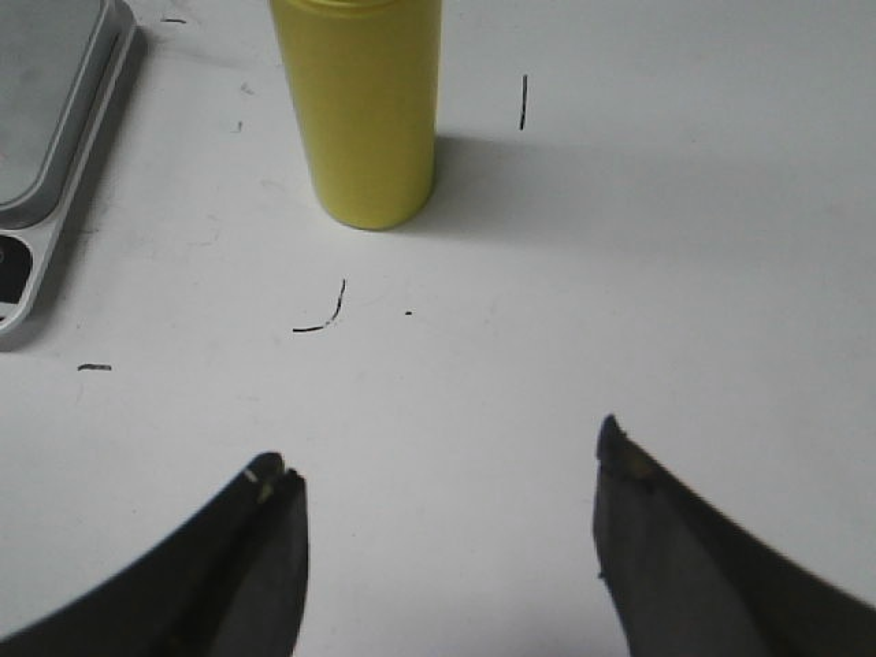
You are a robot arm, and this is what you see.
Question: Vertically, in the gripper's view, how far is the bottle at column 360, row 58 from the jaws' center line?
Answer: Seen from the wrist camera, the bottle at column 360, row 58 sits off the gripper axis vertically, at 7.1 cm up.

Question: How far to go forward till I'm level with the scale at column 65, row 48?
Answer: Along the tool axis, the scale at column 65, row 48 sits beyond the tool tip by 26.5 cm.

Question: What distance is the bottle at column 360, row 58 from the camera at?
Answer: The range from the camera to the bottle at column 360, row 58 is 24.0 cm.

Question: How far must I translate sideways so my jaws align with the scale at column 65, row 48?
Answer: The side offset from the fingertips to the scale at column 65, row 48 works out to 19.0 cm left.

Question: left or right of the jaws: the bottle at column 360, row 58
Answer: For alignment with the bottle at column 360, row 58, the direction of travel is left.

Question: For alignment with the scale at column 65, row 48, how much vertical motion in the tool frame does the gripper need?
Answer: To line the gripper up with the scale at column 65, row 48 in its own frame, it must move 7.5 cm up.

